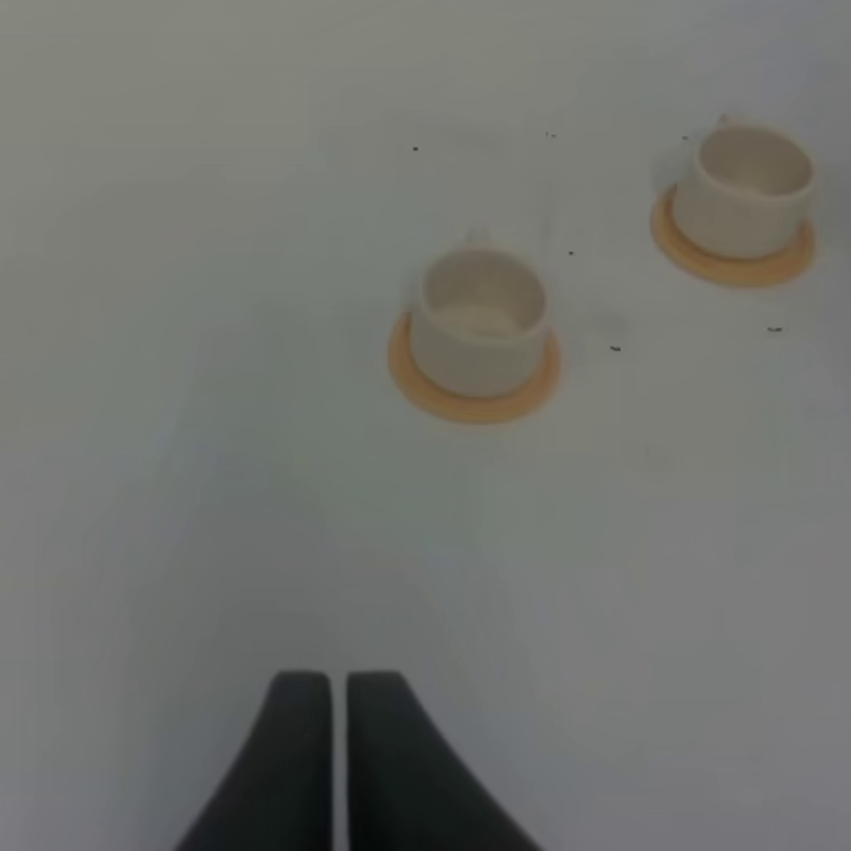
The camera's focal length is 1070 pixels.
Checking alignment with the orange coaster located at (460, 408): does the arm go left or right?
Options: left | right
right
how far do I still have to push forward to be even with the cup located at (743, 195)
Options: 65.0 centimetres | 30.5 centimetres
30.5 centimetres
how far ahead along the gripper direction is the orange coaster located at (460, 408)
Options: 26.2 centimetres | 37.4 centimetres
26.2 centimetres
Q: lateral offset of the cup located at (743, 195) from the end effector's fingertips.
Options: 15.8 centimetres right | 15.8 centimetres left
15.8 centimetres right
